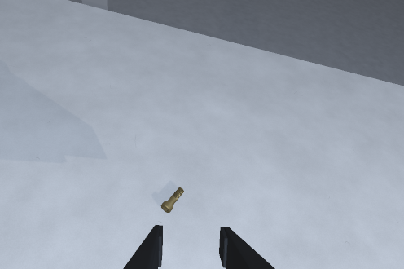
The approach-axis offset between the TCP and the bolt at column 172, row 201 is 83 mm.
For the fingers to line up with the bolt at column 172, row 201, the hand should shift 11 mm left.
